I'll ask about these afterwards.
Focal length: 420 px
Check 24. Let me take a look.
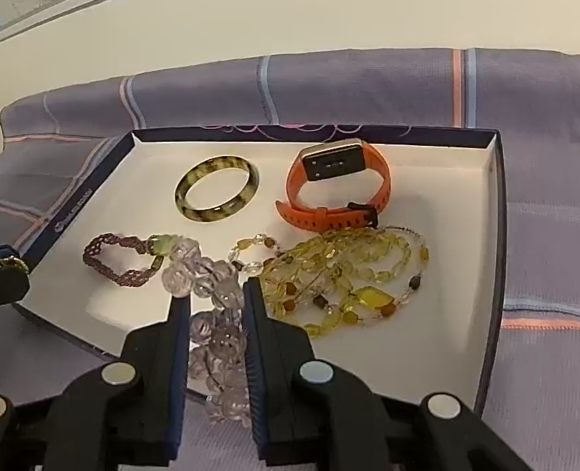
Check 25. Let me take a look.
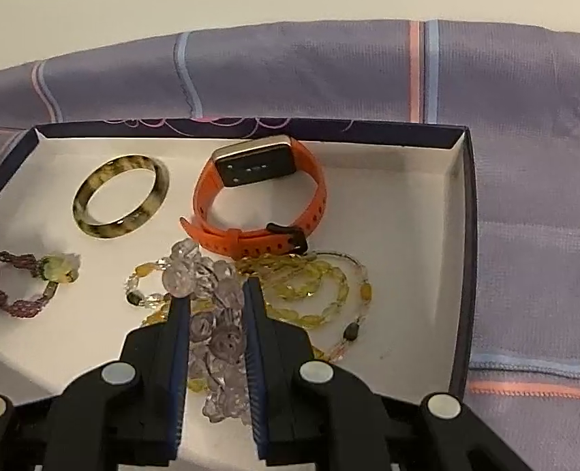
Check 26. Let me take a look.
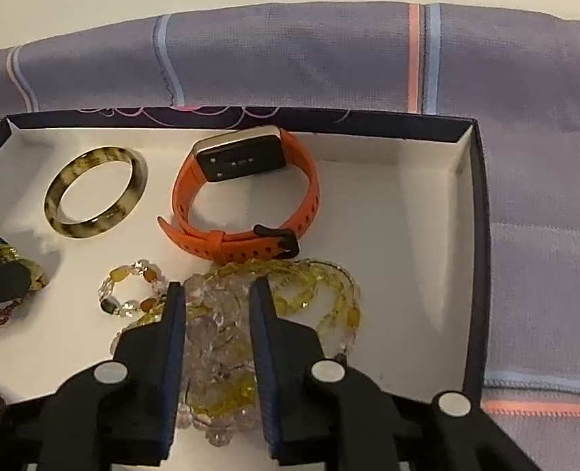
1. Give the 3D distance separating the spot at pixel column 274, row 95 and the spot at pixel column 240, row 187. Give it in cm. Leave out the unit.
8.8
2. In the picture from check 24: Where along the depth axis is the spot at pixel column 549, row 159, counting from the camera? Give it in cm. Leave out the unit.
24.0
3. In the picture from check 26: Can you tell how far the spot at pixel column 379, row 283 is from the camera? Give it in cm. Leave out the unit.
16.3
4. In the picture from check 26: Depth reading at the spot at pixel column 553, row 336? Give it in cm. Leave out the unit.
13.6
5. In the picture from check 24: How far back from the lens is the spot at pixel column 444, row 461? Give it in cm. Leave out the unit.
6.1
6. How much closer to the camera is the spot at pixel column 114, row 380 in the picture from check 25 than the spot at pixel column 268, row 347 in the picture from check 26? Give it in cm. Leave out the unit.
2.1
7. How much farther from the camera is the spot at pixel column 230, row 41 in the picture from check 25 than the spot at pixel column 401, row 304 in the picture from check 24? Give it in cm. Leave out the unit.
5.4
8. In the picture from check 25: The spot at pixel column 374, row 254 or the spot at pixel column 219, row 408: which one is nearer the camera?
spot at pixel column 219, row 408
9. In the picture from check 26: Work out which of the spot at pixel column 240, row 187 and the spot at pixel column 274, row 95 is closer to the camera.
spot at pixel column 240, row 187
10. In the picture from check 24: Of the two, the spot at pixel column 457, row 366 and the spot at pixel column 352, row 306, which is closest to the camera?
spot at pixel column 457, row 366
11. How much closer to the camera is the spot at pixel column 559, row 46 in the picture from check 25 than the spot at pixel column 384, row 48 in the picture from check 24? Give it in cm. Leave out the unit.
10.8
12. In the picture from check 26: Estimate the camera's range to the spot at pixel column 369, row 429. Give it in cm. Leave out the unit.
7.0
